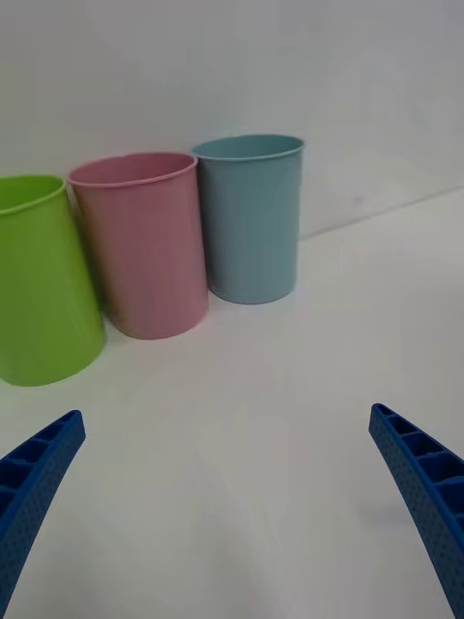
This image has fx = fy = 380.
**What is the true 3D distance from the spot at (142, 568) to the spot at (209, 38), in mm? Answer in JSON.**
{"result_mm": 626}

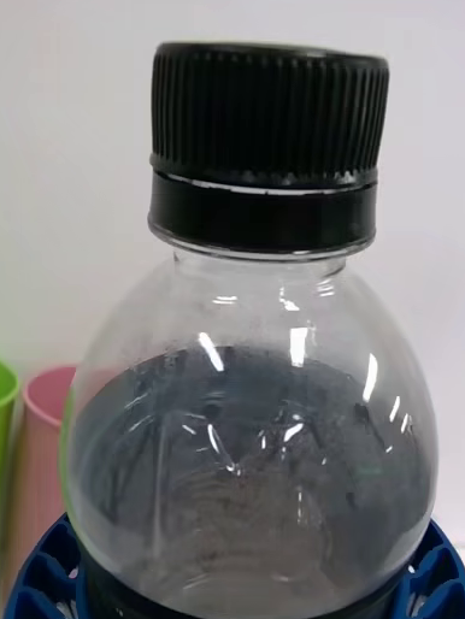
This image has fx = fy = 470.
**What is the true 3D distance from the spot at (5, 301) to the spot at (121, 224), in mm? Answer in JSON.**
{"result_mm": 133}

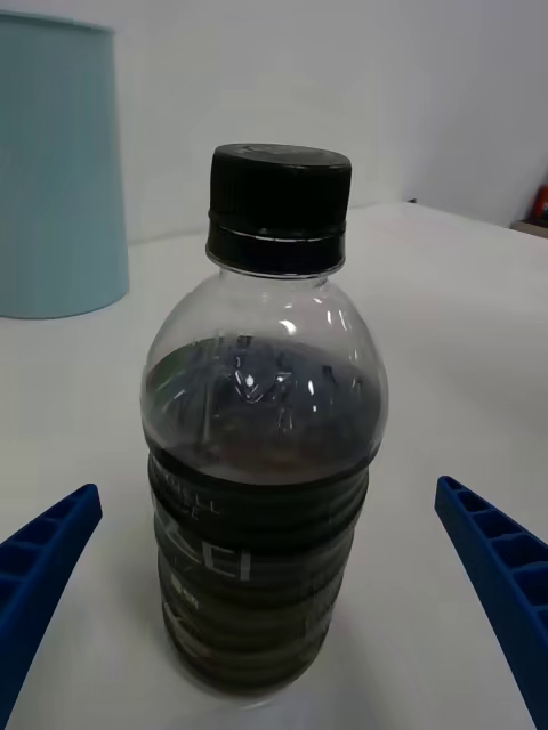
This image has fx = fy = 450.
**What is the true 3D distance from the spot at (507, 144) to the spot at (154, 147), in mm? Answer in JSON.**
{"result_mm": 929}

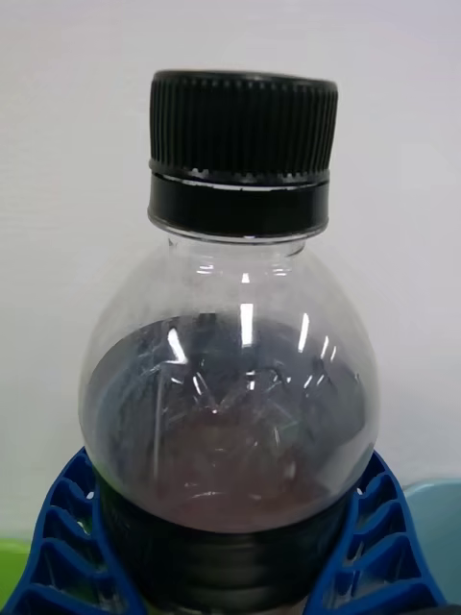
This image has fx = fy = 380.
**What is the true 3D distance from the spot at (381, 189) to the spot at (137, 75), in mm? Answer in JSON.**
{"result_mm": 142}

